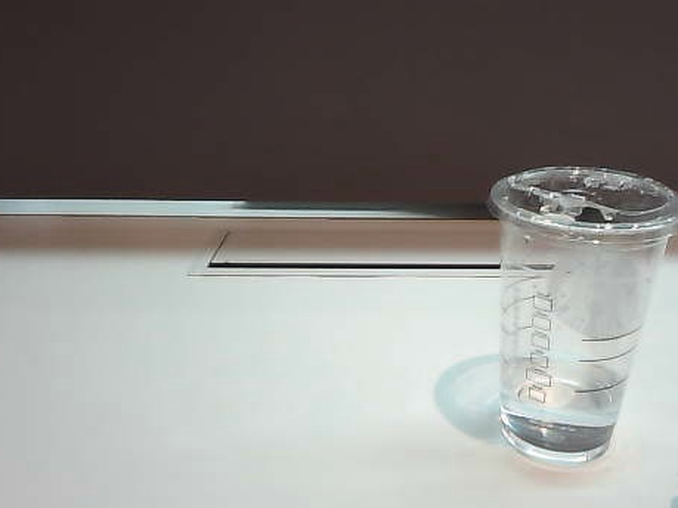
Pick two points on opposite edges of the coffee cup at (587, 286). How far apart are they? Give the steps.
Physical span ≈ 16.2 cm
Opposite edges: (587, 167), (587, 460)
Span in the image = 460 - 167 = 293 px
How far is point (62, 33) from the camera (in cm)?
61.2
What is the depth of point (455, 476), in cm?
36.7
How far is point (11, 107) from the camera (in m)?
0.643
